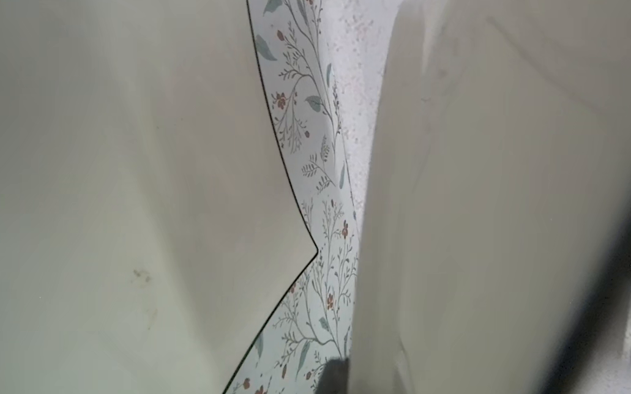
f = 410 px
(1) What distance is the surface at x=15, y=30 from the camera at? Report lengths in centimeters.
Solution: 16.5 cm
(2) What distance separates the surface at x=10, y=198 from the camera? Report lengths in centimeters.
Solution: 17.0 cm
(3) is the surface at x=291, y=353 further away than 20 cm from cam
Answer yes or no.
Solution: Yes
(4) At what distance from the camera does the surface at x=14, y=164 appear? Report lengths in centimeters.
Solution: 16.9 cm
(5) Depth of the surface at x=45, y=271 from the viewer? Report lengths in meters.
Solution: 0.183 m
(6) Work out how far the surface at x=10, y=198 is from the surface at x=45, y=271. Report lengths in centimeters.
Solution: 3.0 cm
